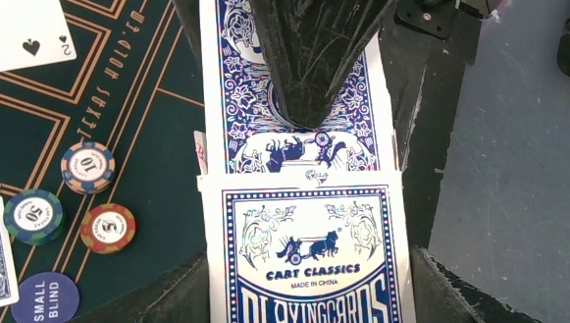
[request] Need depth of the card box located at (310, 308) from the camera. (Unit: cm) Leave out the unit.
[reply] 12.6
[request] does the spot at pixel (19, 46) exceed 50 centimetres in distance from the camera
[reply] Nope
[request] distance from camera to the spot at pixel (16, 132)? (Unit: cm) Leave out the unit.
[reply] 38.9
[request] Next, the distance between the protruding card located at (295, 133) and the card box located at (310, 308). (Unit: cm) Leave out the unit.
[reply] 5.6
